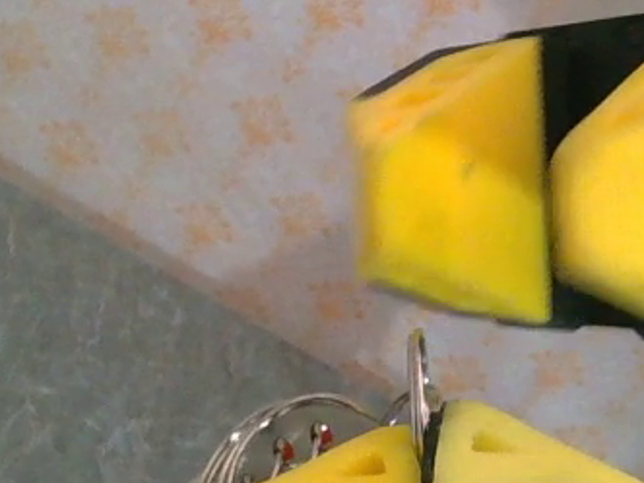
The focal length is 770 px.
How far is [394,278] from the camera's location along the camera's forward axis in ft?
0.40

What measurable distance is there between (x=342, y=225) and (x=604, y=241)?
0.61 metres

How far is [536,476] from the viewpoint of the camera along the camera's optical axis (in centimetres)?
7.4

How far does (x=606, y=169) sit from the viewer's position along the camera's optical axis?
87 millimetres

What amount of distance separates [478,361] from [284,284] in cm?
20.1

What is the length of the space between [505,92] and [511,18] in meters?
0.47

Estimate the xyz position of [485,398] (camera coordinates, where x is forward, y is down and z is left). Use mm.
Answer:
(759, 155, -163)

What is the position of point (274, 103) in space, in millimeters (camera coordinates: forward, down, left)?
(658, -119, 40)

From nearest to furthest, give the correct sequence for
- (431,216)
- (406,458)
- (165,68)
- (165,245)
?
(406,458), (431,216), (165,68), (165,245)

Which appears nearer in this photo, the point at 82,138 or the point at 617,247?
the point at 617,247

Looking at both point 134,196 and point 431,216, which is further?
point 134,196

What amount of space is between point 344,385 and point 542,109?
0.59 metres

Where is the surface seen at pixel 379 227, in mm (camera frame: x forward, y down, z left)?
(110, -2, -8)

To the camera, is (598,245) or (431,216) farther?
(431,216)

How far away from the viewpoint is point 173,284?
709 millimetres

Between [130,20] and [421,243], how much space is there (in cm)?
59.4

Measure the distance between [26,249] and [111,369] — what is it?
130 millimetres

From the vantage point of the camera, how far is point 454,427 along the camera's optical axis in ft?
0.29

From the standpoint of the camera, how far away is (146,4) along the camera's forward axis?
641 mm

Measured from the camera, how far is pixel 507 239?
0.14 metres

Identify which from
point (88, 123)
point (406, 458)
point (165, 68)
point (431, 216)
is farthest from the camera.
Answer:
point (88, 123)

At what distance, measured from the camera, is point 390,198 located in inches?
4.31

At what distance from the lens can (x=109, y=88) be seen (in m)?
0.69
